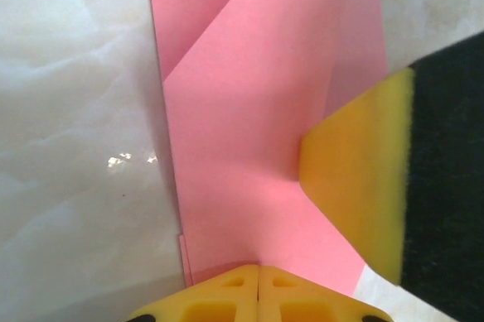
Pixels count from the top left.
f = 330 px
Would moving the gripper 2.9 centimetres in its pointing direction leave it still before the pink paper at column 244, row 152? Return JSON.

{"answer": false}

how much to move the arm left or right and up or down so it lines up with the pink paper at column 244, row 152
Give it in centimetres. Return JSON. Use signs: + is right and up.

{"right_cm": -0.4, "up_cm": 3.4}

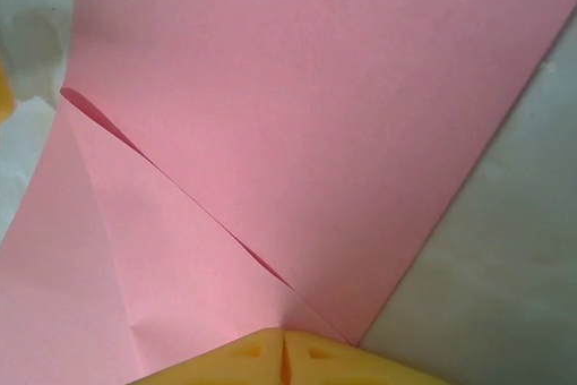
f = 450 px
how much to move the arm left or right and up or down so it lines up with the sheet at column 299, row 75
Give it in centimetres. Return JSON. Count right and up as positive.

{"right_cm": 0.1, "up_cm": 5.6}

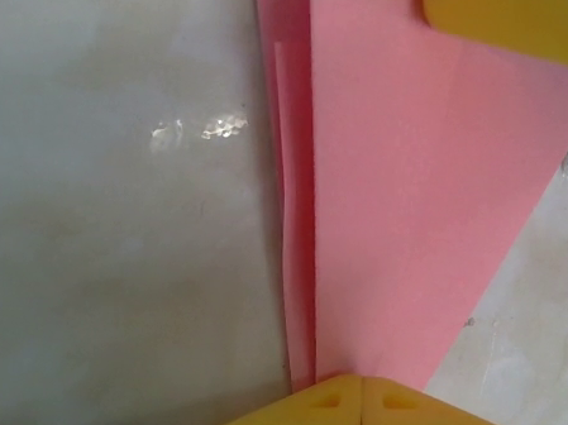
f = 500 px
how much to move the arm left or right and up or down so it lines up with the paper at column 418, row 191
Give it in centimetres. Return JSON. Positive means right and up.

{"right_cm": 1.0, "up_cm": 3.5}

